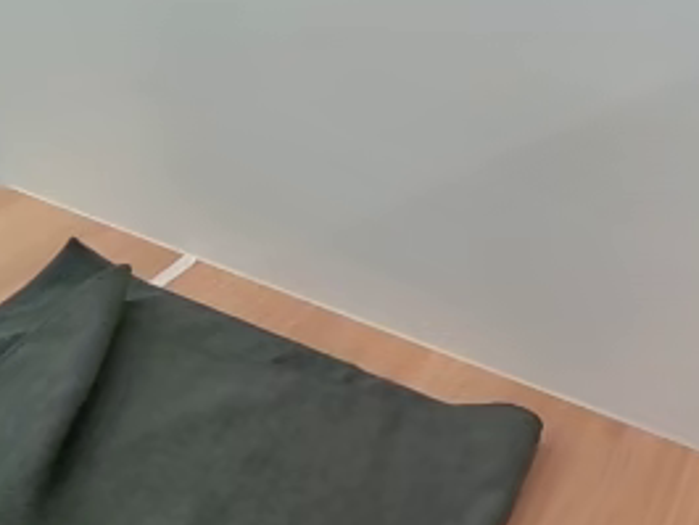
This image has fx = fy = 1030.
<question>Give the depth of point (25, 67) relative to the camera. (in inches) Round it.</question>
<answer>31in, roughly.</answer>
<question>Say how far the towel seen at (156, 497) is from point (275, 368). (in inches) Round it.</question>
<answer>Just about 5in.</answer>
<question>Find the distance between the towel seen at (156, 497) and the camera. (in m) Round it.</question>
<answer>0.56m, roughly.</answer>
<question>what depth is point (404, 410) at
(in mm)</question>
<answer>628mm from the camera.</answer>
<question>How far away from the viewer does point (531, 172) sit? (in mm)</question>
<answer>Close to 587mm.</answer>
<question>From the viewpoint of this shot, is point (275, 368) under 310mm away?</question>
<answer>no</answer>
